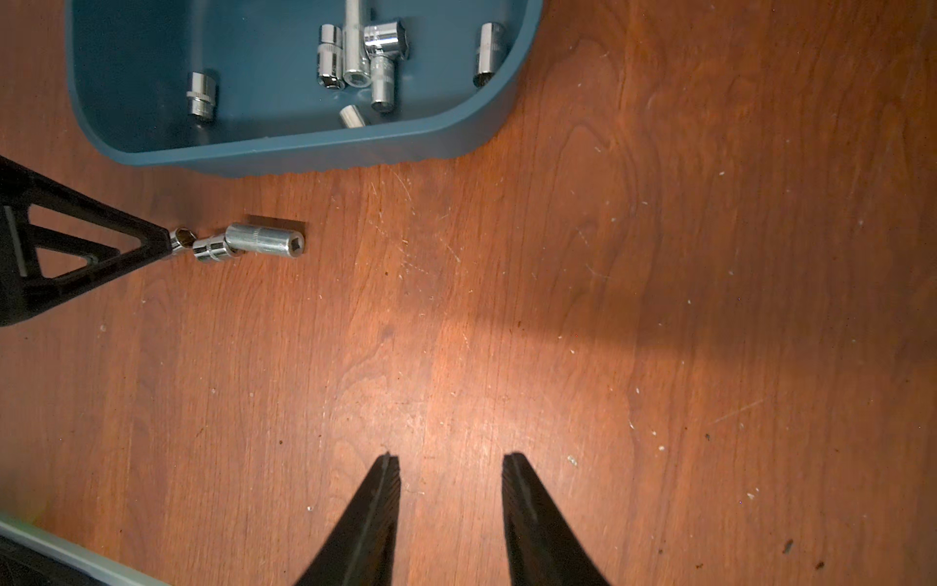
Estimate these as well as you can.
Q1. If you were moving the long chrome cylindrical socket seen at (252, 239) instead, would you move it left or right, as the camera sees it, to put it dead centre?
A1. right

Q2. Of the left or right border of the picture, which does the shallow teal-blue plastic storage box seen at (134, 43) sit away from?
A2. right

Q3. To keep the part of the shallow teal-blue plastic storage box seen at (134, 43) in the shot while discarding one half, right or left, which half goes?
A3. right

